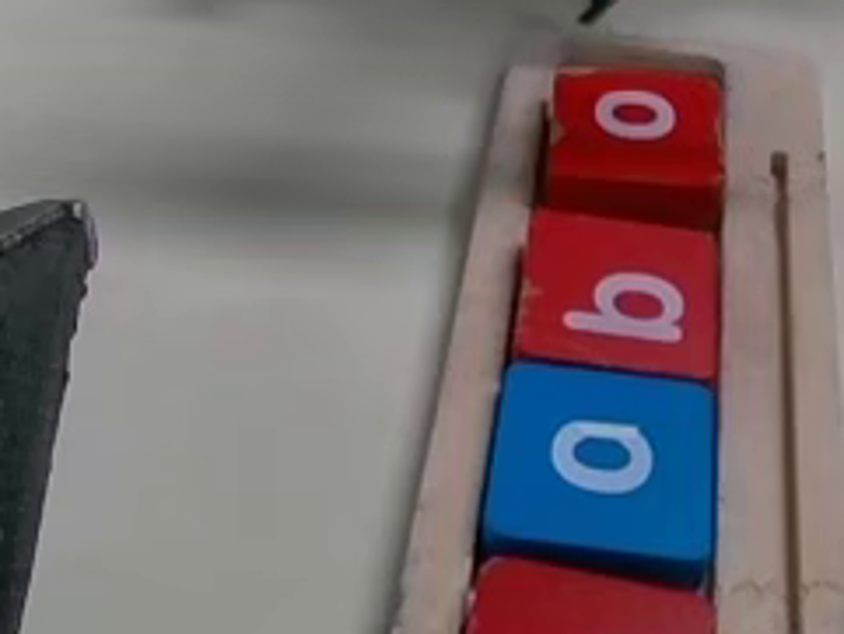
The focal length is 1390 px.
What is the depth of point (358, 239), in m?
0.243
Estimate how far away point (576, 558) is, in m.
0.188
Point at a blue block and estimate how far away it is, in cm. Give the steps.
Position in the image: (604, 460)
Edges: (490, 455), (712, 487)
Apparent size = √((712 − 490)² + (487 − 455)²) = 224 px
Actual size ≈ 3.2 cm
Distance from the camera = focal length × actual size / apparent size = 1390 × 3.2 / 224 = 19.9 cm
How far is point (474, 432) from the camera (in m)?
0.208
